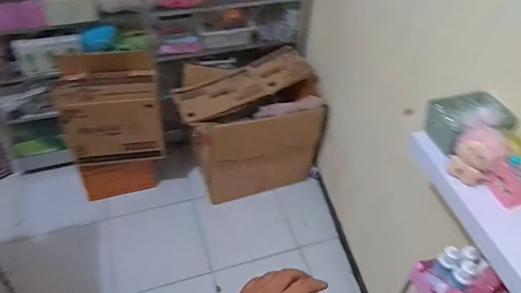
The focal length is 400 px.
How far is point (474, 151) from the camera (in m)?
0.735
